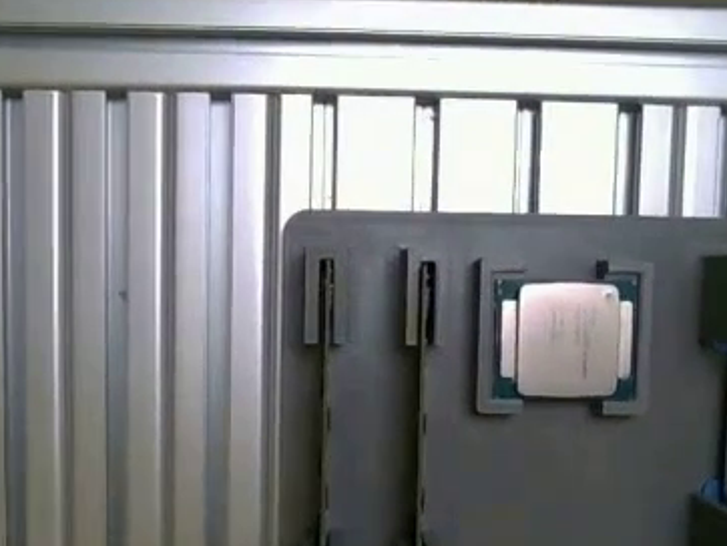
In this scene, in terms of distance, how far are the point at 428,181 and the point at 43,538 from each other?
0.208m

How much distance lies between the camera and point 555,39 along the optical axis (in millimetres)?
318

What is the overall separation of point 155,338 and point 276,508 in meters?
0.082

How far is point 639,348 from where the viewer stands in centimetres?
29.7

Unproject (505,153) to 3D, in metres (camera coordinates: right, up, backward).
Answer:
(0.055, 0.046, -0.316)

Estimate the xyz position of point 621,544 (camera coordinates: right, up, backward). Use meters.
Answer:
(0.102, -0.107, -0.305)

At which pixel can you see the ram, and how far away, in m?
[420,444], 0.295 m

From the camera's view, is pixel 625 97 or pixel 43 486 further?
pixel 625 97

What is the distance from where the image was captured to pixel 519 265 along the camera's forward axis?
0.295 metres

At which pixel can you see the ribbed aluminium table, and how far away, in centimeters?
(93, 366), 30.4 centimeters

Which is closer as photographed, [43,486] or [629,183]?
[43,486]

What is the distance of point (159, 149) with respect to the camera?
0.309m

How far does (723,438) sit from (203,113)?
239 mm

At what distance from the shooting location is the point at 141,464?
303mm

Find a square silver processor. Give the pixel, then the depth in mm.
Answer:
(567,342), 293 mm

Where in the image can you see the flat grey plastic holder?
(573,526)

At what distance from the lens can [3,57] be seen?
0.306m

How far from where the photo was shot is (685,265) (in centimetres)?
31.0

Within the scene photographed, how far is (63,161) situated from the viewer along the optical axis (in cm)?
30.8

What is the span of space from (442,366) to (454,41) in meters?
0.126
